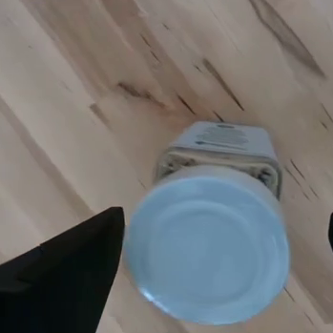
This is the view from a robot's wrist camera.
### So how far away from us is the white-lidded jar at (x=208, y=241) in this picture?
80 millimeters

